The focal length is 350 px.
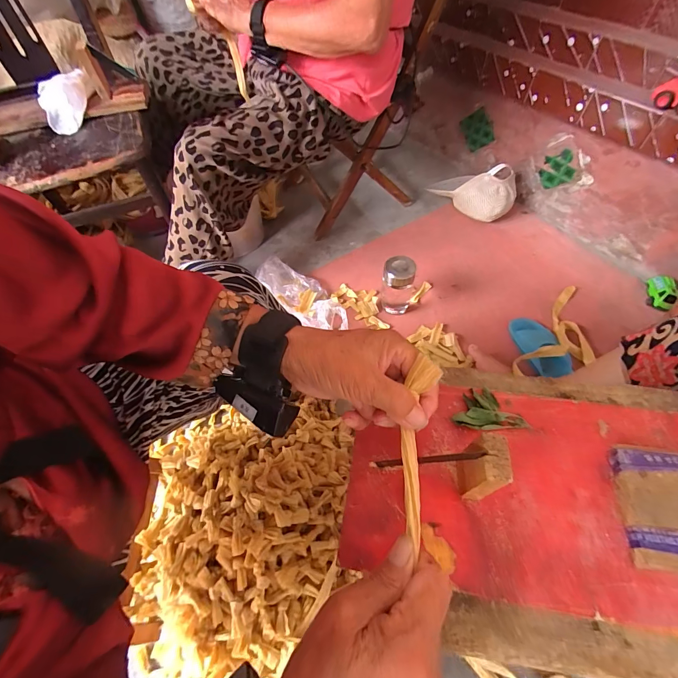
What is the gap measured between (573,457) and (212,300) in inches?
13.16

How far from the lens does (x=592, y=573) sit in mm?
272

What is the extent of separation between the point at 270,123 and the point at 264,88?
0.408 ft

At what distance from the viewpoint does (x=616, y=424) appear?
33.1cm

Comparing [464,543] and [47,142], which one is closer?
[464,543]

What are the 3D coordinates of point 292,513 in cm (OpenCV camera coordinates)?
(-7.3, 27.0, 55.4)

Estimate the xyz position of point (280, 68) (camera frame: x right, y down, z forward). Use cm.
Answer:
(-11.6, -52.9, 66.4)

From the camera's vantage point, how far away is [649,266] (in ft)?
3.147

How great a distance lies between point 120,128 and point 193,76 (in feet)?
0.789

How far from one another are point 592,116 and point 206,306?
3.366ft

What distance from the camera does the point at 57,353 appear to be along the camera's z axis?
27.1cm

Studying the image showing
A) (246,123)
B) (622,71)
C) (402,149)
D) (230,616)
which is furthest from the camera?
(402,149)

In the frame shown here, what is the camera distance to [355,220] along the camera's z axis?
1.119 m

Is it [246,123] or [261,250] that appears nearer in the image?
[246,123]

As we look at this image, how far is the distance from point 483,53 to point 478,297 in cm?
64.7

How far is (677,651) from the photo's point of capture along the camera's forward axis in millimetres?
257

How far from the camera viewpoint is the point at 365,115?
2.428ft

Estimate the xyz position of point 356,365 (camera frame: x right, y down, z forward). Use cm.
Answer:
(1.1, 1.8, 24.9)

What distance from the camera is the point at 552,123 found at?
94.5 centimetres

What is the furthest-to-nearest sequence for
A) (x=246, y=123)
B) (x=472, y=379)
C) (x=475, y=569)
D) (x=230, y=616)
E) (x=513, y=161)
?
(x=513, y=161) > (x=246, y=123) > (x=230, y=616) > (x=472, y=379) > (x=475, y=569)

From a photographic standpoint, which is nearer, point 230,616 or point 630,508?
point 630,508

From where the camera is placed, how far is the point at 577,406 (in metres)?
0.340

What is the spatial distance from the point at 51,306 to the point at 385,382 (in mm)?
237
